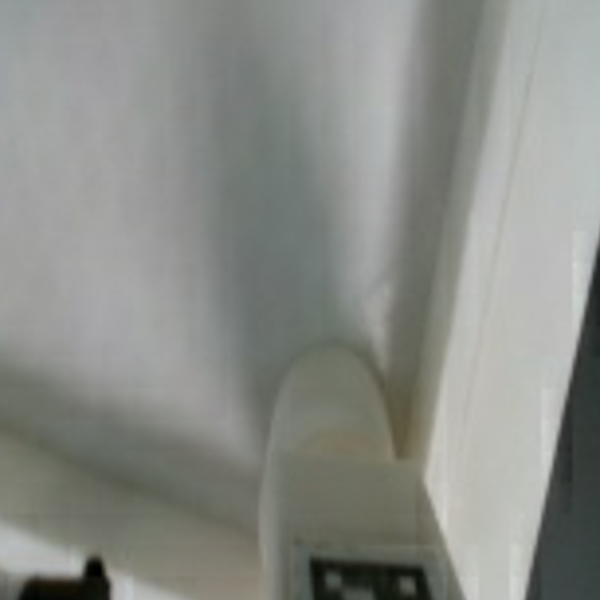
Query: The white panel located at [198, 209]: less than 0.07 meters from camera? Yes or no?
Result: no
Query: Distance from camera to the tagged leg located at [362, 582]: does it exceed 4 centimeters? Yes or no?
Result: yes
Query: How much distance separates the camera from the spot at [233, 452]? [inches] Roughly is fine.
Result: 7 inches
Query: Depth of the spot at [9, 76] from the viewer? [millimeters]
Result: 157 millimeters
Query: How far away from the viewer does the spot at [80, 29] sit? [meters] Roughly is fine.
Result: 0.15 meters
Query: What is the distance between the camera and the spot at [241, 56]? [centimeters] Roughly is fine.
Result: 15 centimeters
